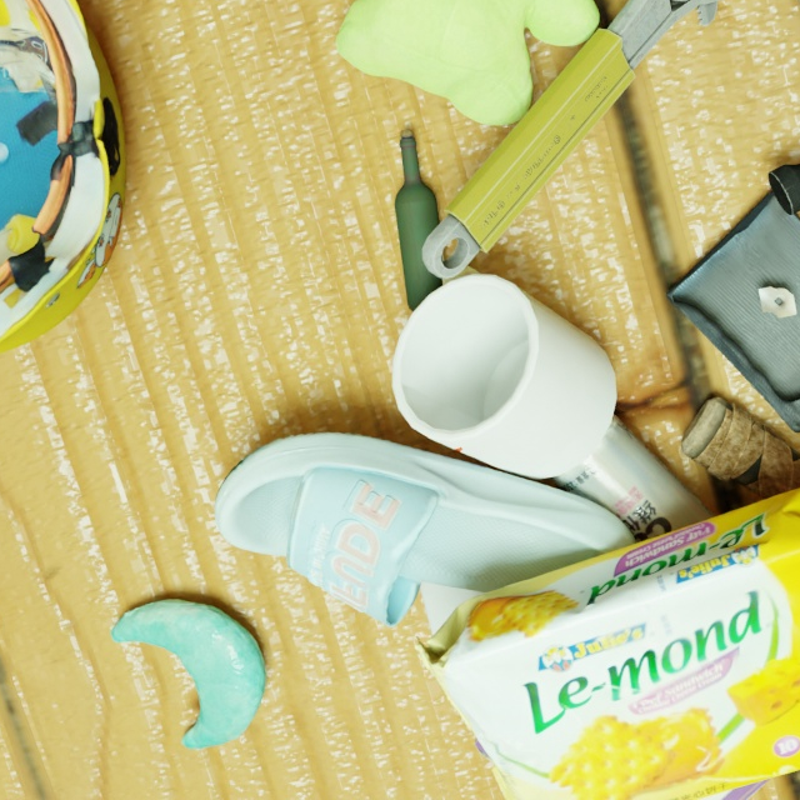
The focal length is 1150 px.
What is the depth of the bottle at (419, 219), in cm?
66.8
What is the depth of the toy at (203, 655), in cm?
72.0
